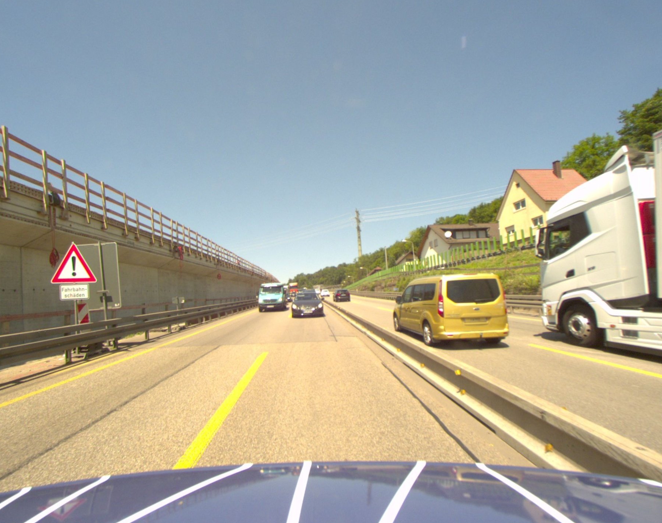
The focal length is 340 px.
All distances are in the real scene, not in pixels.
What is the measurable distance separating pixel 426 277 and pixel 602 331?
25.3 m

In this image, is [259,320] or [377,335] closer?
[377,335]

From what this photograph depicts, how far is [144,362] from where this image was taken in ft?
26.2

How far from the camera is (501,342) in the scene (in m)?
6.32

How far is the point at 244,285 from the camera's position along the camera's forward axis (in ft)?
158

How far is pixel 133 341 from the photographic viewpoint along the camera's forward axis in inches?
466

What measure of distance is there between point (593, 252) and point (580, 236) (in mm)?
514

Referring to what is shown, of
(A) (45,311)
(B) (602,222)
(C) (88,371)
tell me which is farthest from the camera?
(A) (45,311)

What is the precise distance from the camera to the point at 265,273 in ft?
215

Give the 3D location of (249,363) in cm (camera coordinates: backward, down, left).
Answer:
(-754, 240, 195)

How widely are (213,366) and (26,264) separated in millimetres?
8545

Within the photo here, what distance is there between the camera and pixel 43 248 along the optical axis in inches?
431

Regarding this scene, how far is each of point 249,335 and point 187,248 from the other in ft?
43.7

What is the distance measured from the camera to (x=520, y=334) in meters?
6.48

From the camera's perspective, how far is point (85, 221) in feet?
40.1

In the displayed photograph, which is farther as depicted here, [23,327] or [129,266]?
[129,266]

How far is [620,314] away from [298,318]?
14.5 metres

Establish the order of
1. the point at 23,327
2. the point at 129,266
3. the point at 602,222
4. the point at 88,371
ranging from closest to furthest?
the point at 88,371 < the point at 602,222 < the point at 23,327 < the point at 129,266

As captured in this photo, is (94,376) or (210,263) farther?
(210,263)

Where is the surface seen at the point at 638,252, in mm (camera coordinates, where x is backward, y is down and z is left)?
(-6571, -114, -5532)

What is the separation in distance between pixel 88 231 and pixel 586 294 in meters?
15.8

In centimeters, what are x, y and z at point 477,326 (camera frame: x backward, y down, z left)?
(-637, 124, -268)

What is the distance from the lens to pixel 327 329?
541 inches
